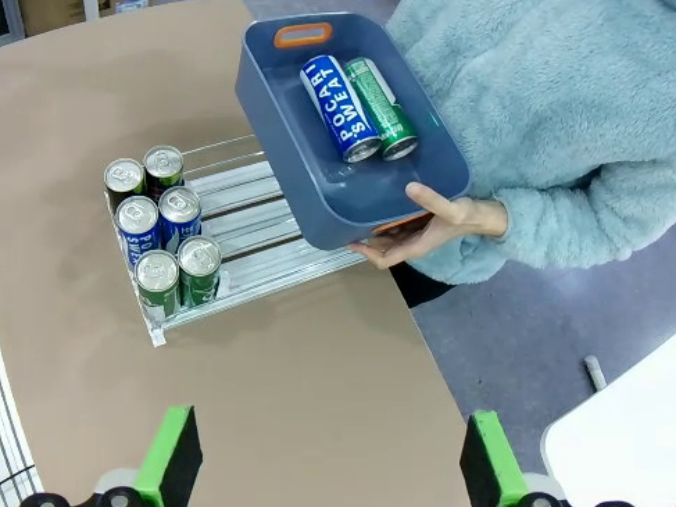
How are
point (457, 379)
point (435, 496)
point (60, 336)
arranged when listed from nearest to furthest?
point (60, 336) < point (435, 496) < point (457, 379)

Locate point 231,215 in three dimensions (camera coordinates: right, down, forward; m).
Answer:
(-0.162, -0.058, 0.751)

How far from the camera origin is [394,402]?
0.703 metres

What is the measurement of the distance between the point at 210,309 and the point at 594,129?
546 millimetres

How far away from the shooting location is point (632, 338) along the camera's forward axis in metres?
2.050

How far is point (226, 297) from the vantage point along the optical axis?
696mm

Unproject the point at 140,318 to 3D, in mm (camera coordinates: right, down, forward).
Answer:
(-274, 89, 655)

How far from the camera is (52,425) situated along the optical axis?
0.559 m

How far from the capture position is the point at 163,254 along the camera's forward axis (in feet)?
1.818

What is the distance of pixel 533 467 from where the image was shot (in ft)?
5.464

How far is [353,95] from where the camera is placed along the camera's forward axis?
1.904 feet

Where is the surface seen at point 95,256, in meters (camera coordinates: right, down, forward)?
(-0.353, 0.000, 0.671)

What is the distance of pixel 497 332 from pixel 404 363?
125.2cm

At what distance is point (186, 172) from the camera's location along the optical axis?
767 millimetres

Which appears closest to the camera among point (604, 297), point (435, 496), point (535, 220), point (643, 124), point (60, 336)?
point (643, 124)

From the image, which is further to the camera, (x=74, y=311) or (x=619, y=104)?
(x=74, y=311)

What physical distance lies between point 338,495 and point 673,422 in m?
0.734

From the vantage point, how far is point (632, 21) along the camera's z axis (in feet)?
1.396

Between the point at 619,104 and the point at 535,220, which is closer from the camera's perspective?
the point at 619,104

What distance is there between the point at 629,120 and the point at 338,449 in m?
0.553

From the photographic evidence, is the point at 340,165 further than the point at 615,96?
Yes

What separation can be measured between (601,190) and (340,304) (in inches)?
15.86

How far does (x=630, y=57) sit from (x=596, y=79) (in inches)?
1.91
